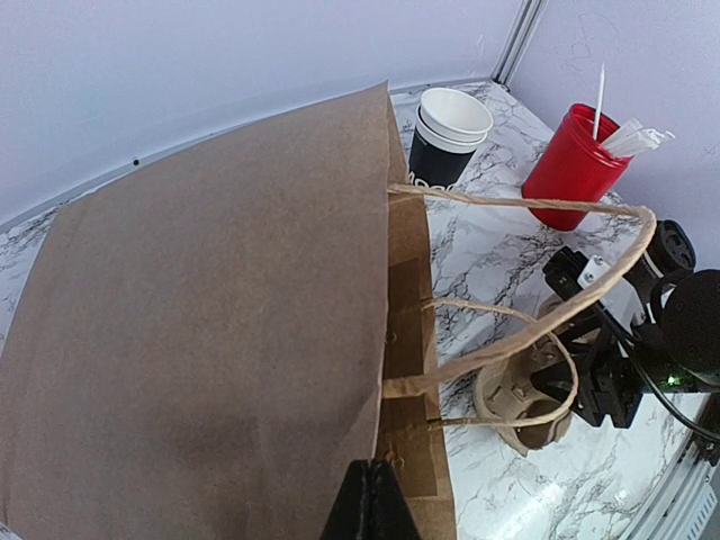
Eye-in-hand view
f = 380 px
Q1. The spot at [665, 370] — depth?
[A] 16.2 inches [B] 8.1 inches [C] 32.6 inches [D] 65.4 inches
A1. B

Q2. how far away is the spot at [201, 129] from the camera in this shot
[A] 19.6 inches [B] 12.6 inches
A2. A

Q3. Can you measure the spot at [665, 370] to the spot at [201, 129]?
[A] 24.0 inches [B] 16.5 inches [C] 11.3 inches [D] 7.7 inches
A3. A

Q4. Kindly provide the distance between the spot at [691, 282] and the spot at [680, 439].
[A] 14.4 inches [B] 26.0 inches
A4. A

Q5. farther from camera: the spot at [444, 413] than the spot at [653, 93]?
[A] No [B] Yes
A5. A

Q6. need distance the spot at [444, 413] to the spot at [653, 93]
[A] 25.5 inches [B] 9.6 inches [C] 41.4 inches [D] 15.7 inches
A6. A

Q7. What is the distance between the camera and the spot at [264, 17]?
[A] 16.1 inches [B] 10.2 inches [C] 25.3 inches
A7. A

